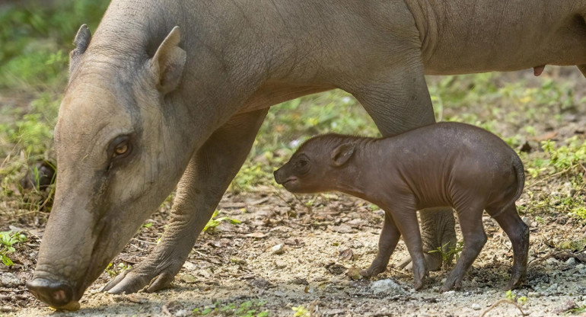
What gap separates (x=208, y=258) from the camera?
12586 millimetres

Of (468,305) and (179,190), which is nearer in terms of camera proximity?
(468,305)

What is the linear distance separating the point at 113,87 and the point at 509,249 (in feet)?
12.9

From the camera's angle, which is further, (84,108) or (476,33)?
(476,33)

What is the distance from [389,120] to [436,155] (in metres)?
0.82

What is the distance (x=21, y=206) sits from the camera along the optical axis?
14406 millimetres

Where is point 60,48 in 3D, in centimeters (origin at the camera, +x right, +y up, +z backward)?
(-311, 147, -2417)

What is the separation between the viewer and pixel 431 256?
11430mm

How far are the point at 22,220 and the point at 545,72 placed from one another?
1156 centimetres

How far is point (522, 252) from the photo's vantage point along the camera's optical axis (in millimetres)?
10406

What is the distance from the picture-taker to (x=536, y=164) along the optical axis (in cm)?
1547

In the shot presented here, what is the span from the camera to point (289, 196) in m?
15.9

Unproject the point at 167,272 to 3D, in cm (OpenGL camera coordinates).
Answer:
(-78, -71, -1127)

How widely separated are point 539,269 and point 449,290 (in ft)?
3.55

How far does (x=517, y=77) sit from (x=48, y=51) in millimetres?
6289

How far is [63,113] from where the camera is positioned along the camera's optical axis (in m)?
9.27

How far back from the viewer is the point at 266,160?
1780cm

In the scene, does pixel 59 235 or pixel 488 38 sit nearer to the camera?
pixel 59 235

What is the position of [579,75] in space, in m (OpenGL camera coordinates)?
(3.78, 1.10, -23.80)

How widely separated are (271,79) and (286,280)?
1461 mm

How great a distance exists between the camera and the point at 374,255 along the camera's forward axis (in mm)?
12477
